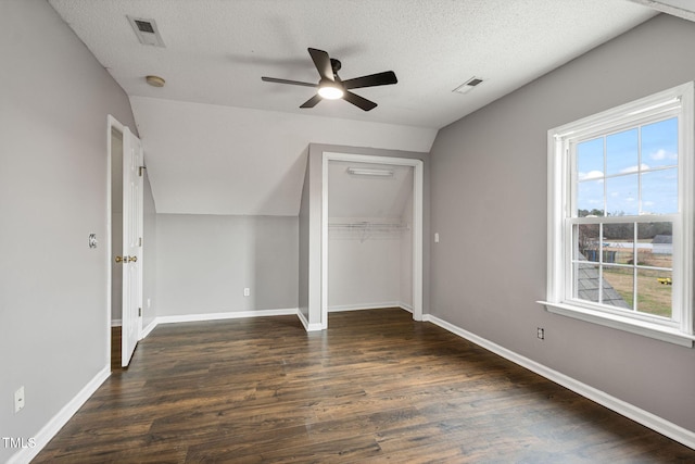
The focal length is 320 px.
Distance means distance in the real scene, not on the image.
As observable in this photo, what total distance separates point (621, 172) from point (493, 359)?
1.93m

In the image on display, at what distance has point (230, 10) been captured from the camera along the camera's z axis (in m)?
1.97

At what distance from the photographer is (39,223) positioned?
5.94ft

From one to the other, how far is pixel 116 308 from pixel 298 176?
114 inches

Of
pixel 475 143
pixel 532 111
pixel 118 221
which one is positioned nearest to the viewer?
pixel 532 111

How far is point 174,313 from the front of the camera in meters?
4.32

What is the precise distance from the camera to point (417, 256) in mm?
4430

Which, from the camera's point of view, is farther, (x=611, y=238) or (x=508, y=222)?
(x=508, y=222)

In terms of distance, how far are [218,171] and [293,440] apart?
3251mm

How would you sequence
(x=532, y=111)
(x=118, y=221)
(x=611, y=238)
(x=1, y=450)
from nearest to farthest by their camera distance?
(x=1, y=450), (x=611, y=238), (x=532, y=111), (x=118, y=221)

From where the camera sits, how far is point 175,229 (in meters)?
4.35

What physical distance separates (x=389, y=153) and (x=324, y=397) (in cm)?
307

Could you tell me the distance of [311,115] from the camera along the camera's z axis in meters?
3.72

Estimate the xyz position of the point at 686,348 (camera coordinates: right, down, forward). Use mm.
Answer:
(1973, 676, 1853)

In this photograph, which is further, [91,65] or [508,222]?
[508,222]

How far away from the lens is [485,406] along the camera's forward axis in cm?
225

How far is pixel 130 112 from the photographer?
10.7 feet

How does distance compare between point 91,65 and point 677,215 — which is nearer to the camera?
point 677,215

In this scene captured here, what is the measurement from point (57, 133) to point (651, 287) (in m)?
3.97

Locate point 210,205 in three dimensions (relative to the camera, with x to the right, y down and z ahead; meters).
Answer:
(-1.89, -0.36, 4.38)

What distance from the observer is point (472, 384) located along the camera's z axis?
2.58 metres

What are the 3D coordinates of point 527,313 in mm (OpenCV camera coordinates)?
(1647, 746, 2920)

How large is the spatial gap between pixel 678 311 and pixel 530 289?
1014 millimetres
